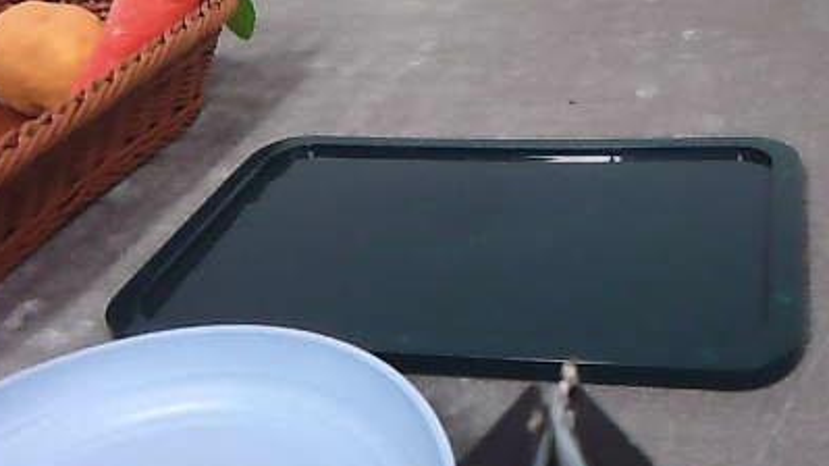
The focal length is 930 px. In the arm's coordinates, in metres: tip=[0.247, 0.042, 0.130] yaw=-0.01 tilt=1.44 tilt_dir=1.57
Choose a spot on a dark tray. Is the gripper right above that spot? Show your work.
Dark tray: pixel (497, 254)
Where the gripper would land: below the picture
Gap right in the picture ≈ -0.030 m
Gap up in the picture ≈ 0.227 m
Picture right, in the arm's axes = (cos(yaw), sin(yaw)) = (cos(-0.01), sin(-0.01)) = (1.000, -0.010)
Picture up, in the arm's axes = (-sin(yaw), cos(yaw)) = (0.010, 1.000)
Move = gap right * picture right + gap up * picture up = -0.030 * (1.000, -0.010) + 0.227 * (0.010, 1.000) = (-0.028, 0.227) m
New position = tip + move = (0.247, 0.042) + (-0.028, 0.227) = (0.219, 0.269) m
Length of the move = sqrt((-0.028)^2 + 0.227^2) = 0.229 m
Lined up (within 0.02 m)? 0.229 >= 0.02, so no
